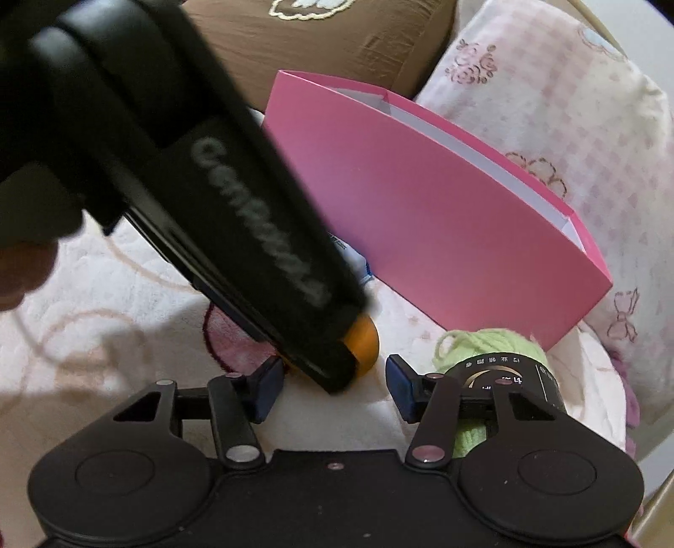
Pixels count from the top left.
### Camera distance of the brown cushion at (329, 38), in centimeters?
Looks like 33.3 centimeters.

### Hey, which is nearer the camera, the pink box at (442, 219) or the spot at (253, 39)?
That would be the pink box at (442, 219).

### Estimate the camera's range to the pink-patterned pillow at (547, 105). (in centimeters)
That's 26.4 centimeters.

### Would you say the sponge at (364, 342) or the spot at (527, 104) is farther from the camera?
the spot at (527, 104)

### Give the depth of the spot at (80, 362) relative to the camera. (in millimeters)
That's 112 millimeters.

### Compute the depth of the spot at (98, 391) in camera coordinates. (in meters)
Estimated at 0.108 meters.

